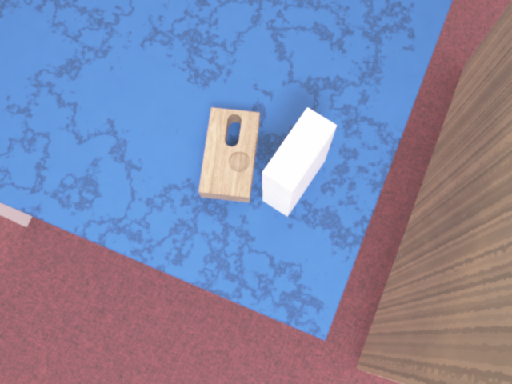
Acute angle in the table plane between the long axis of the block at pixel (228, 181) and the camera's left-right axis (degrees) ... 83°
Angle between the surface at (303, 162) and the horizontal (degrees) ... 0°
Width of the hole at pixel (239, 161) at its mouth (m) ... 0.041 m
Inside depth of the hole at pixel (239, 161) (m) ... 0.010 m
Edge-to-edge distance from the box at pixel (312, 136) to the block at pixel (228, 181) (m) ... 0.024 m
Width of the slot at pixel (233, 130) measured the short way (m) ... 0.028 m
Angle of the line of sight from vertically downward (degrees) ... 15°
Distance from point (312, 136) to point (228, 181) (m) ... 0.213 m
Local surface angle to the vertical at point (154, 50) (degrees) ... 90°
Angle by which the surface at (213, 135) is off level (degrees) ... 0°
